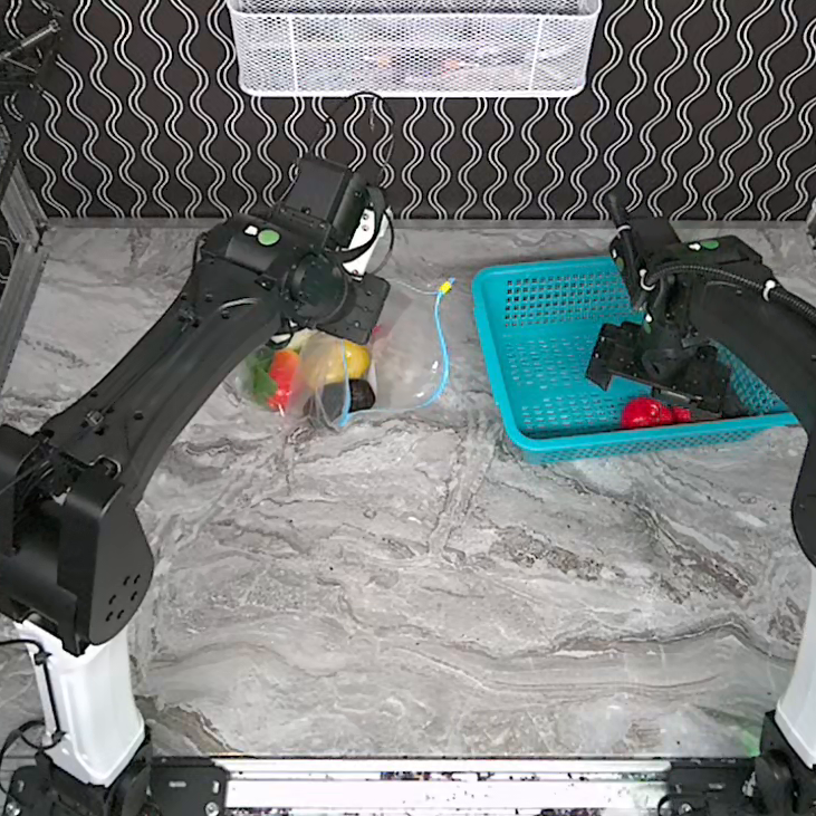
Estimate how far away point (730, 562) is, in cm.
91.6
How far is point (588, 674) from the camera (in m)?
0.84
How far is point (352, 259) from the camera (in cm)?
73.4
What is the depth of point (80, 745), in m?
0.60
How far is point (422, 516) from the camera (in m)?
0.95
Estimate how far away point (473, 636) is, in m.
0.86
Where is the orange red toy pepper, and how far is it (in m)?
(286, 377), 0.984 m
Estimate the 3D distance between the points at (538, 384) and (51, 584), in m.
0.69
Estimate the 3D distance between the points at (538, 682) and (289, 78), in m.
0.69
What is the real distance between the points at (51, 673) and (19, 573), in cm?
9.8
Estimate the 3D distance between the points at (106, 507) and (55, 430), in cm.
6.7
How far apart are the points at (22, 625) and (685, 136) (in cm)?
100.4
